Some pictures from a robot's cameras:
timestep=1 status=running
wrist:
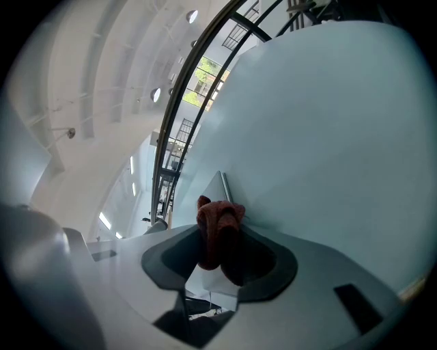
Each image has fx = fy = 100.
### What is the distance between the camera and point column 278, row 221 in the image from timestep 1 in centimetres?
9.1

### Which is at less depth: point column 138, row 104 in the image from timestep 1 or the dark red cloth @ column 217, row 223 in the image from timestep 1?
dark red cloth @ column 217, row 223 in the image from timestep 1

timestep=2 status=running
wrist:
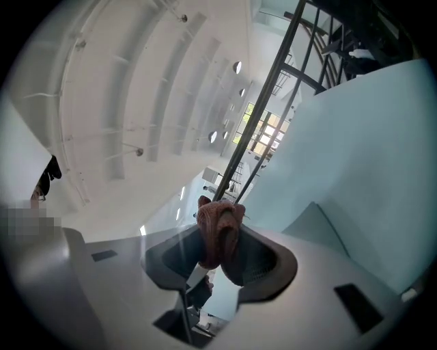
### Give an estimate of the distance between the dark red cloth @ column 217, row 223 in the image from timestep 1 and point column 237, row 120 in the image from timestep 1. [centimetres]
23.0

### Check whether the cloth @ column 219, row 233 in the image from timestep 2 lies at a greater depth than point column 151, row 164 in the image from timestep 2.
No.

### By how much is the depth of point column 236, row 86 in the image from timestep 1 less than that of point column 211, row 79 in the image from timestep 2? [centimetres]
354.8

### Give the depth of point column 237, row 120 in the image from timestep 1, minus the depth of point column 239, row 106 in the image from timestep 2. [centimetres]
-587.1

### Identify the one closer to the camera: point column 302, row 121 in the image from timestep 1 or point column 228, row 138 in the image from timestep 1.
point column 302, row 121 in the image from timestep 1

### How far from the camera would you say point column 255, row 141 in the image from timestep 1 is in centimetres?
15.6

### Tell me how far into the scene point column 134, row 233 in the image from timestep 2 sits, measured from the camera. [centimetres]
168.3

